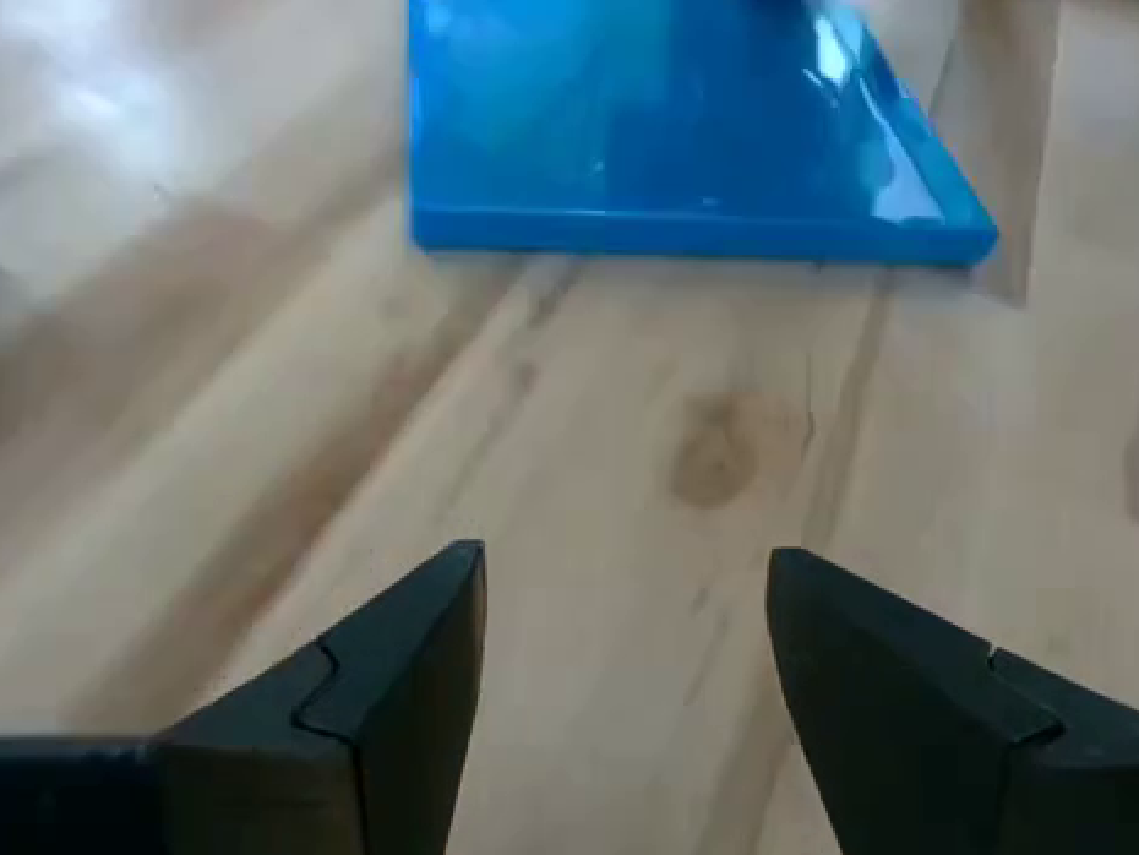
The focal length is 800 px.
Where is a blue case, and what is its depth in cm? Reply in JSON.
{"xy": [640, 126], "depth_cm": 25.6}
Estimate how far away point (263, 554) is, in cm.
15.3
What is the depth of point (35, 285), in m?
0.181
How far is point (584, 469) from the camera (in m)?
0.178
